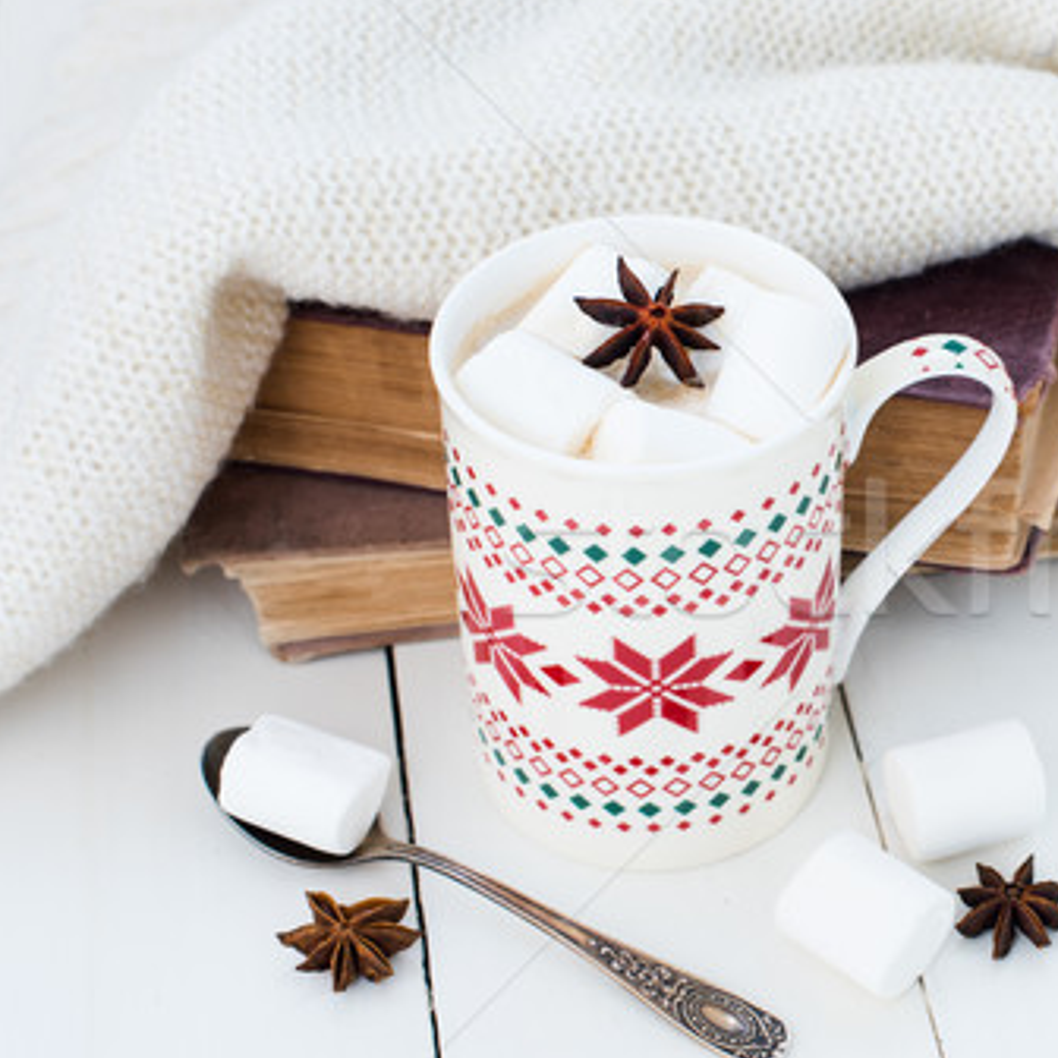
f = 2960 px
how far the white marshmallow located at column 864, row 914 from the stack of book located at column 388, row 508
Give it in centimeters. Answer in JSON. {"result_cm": 14.6}
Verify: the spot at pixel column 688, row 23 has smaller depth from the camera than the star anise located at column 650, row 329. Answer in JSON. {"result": false}
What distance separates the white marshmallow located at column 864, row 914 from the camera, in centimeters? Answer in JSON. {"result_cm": 56.4}
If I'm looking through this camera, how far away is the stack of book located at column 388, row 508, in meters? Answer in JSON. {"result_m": 0.631}
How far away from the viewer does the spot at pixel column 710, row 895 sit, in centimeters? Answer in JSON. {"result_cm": 58.7}
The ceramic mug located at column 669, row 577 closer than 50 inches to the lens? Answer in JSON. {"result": true}
